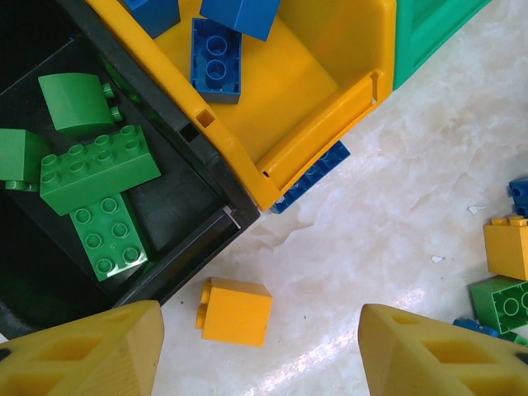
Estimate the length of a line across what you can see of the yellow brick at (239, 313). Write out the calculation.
Physical size ≈ 4.6 cm
Edge pixels: (199, 306), (269, 318)
Size in the image = sqrt((269 - 199)^2 + (318 - 306)^2) = 71 px
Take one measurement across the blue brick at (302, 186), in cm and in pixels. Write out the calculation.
Physical size ≈ 6.6 cm
Edge pixels: (275, 213), (345, 146)
Size in the image = sqrt((345 - 275)^2 + (213 - 146)^2) = 97 px
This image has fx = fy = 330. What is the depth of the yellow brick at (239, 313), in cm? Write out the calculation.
Depth = focal length * physical size / size in the image = 330 * 4.6 / 71 = 21.4 cm
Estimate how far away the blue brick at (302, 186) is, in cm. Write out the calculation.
Depth = focal length * physical size / size in the image = 330 * 6.6 / 97 = 22.5 cm
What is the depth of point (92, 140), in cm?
21.3
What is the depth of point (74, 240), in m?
0.210
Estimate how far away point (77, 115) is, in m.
0.186
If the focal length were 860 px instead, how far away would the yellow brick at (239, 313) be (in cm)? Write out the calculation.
Depth = focal length * physical size / size in the image = 860 * 4.6 / 71 = 55.7 cm
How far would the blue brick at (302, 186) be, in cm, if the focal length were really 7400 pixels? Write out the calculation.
Depth = focal length * physical size / size in the image = 7400 * 6.6 / 97 = 503.5 cm
